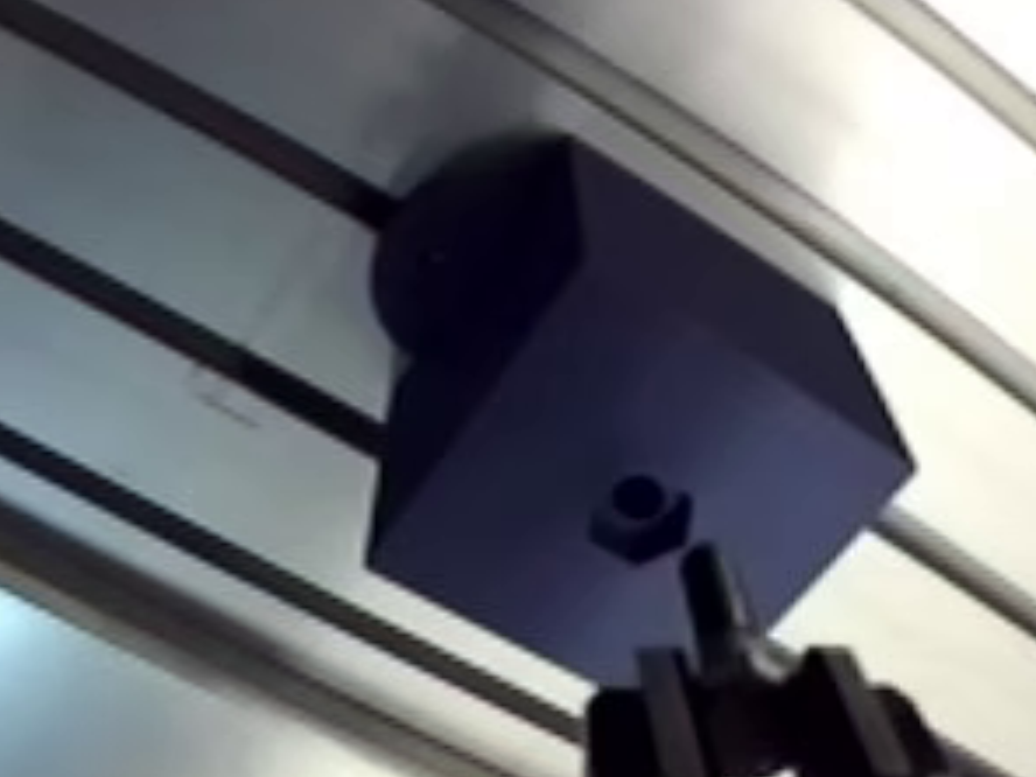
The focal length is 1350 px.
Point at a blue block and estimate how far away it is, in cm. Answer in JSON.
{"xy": [635, 418], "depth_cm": 23.3}
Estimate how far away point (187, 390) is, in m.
0.31
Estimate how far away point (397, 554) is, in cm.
24.9
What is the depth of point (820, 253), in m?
0.29
